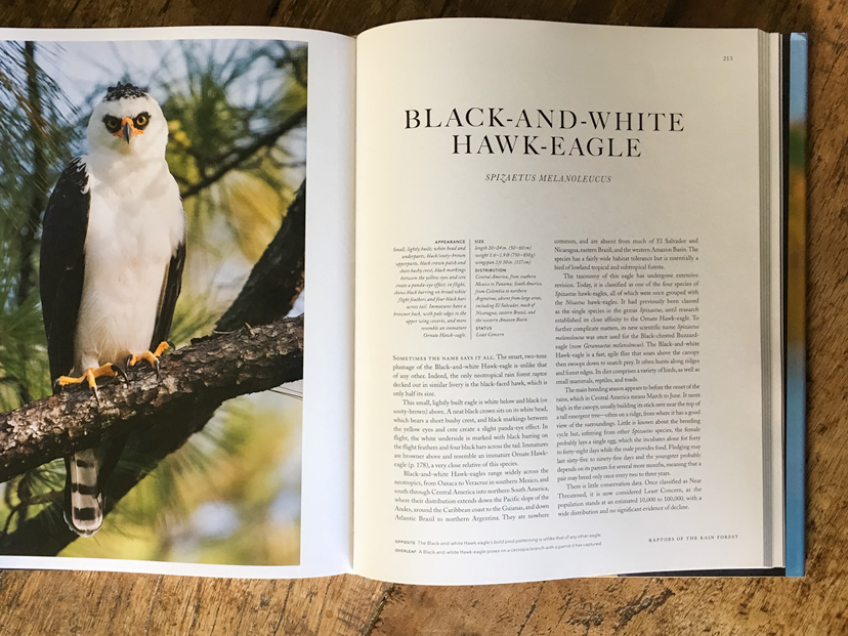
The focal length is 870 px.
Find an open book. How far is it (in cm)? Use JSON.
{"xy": [406, 265], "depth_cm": 47.2}
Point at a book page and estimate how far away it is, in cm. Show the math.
Pixel: (555, 302)
Edges: (555, 24), (555, 577)
Size in the image = 577 - 24 = 553 px
Real size: about 30.4 cm
Distance from the camera = focal length * real size / size in the image = 870 * 30.4 / 553 = 47.8 cm
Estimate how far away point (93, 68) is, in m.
0.485
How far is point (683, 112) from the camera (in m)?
0.486
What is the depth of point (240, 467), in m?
0.489
